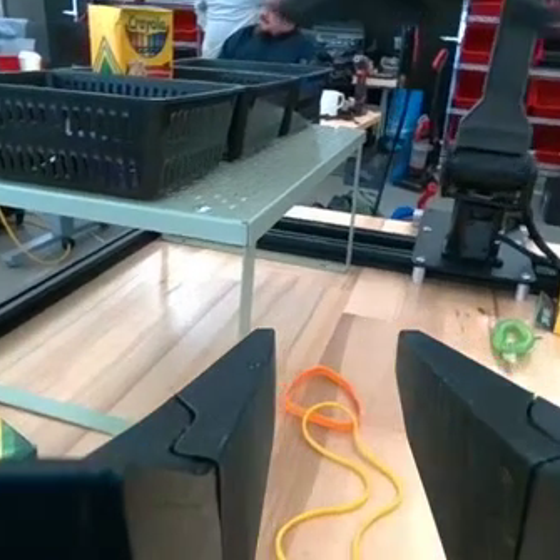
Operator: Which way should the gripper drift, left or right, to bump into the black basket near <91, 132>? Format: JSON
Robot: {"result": "left"}
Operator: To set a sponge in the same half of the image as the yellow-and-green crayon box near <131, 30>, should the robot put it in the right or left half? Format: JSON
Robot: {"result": "left"}
